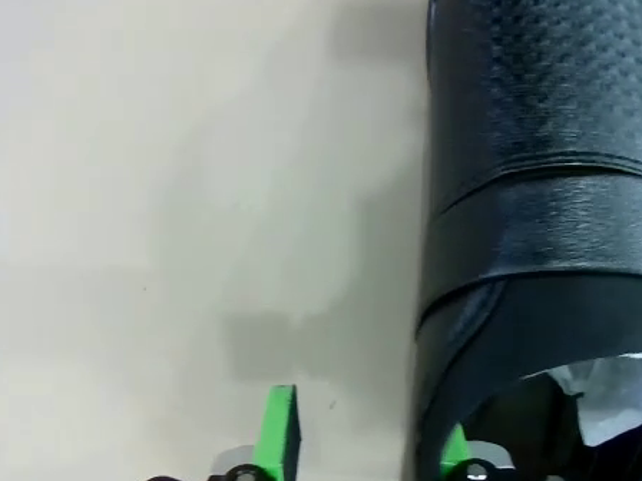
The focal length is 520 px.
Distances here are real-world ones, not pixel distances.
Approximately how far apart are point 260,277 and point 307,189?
36 millimetres

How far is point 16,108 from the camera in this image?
0.17m

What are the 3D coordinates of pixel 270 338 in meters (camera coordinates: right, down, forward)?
(-0.019, 0.036, 0.191)

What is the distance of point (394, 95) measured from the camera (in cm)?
16.7

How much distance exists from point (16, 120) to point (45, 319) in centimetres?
8.0

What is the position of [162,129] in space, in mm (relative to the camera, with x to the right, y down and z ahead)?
(-55, -39, 173)

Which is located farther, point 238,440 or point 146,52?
point 238,440

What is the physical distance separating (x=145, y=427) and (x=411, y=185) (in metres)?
0.15

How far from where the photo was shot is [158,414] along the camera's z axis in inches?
7.92

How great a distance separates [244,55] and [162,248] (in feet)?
0.24

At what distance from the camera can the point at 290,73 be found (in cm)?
16.7

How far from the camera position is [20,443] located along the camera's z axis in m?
0.21

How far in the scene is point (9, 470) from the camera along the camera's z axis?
0.21 metres

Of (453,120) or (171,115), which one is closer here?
(453,120)

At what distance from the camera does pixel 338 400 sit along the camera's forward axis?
0.645ft

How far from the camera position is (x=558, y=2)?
0.360ft

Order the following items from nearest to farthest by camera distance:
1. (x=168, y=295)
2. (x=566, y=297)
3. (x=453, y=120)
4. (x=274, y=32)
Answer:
(x=566, y=297) < (x=453, y=120) < (x=274, y=32) < (x=168, y=295)

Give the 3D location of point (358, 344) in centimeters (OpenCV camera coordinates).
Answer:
(1.4, 3.8, 19.0)

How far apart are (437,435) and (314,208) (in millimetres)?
97

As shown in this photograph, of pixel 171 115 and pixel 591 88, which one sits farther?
pixel 171 115

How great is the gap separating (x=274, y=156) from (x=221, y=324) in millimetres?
65

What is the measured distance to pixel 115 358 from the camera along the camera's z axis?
7.69 inches

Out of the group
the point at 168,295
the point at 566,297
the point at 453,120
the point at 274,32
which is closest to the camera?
the point at 566,297
